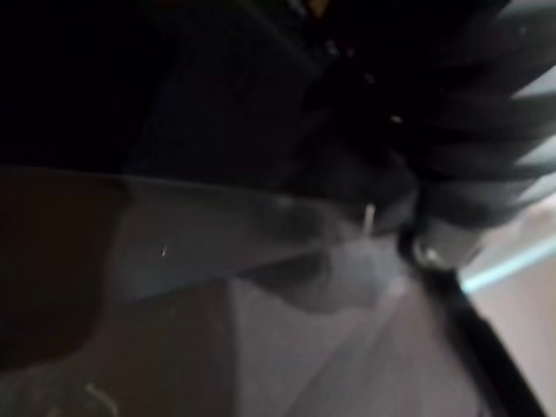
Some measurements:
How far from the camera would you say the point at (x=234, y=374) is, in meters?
0.068
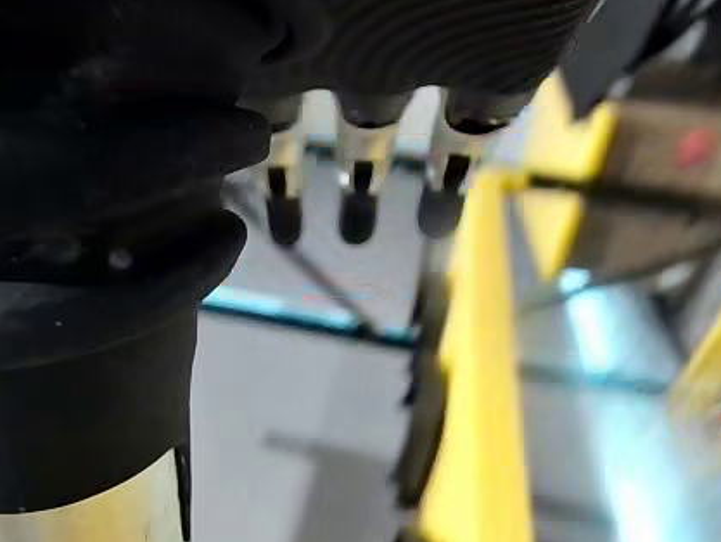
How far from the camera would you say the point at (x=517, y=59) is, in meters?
0.094
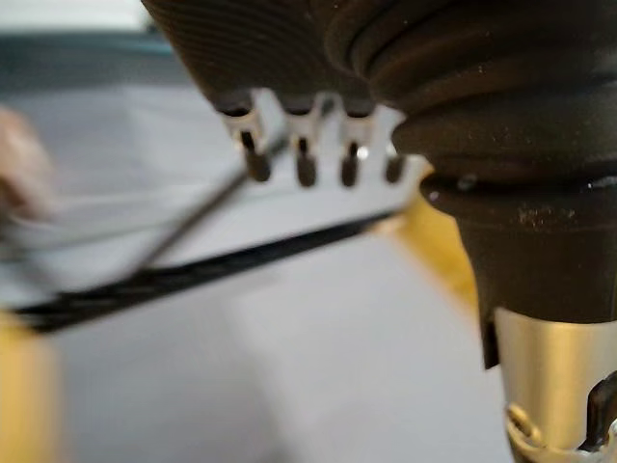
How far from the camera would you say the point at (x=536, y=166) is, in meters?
0.082
